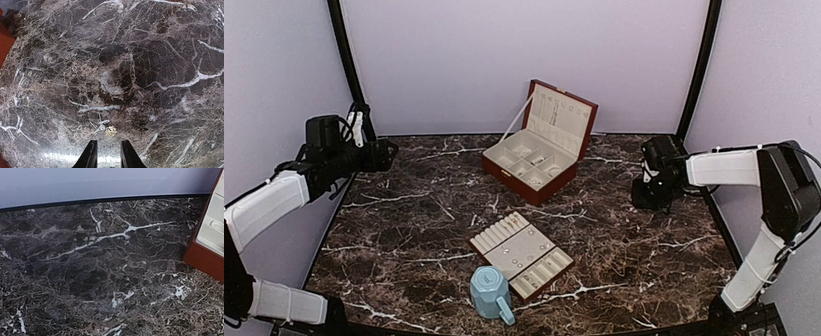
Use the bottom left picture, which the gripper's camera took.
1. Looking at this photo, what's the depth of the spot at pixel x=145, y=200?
508 millimetres
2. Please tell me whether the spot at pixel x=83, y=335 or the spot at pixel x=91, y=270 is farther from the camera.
The spot at pixel x=91, y=270
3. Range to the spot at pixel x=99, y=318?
327 millimetres
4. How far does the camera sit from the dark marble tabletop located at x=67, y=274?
366 millimetres
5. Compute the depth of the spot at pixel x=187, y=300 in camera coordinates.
360 millimetres
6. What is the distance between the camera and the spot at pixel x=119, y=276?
375 millimetres
